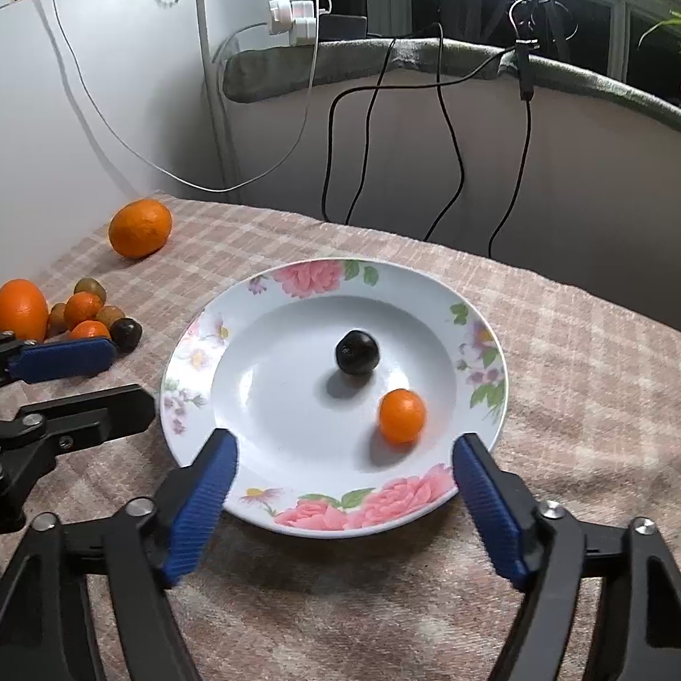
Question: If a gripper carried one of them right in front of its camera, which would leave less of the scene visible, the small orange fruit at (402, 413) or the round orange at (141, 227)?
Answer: the round orange

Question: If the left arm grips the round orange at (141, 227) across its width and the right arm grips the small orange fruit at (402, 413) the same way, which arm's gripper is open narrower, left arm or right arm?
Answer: right arm

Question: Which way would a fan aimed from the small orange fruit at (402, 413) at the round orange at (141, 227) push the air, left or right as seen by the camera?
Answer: left

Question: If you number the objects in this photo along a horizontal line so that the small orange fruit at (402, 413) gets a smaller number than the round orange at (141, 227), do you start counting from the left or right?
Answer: right

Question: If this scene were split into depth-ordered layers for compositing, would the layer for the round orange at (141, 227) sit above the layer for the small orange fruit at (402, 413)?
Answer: no

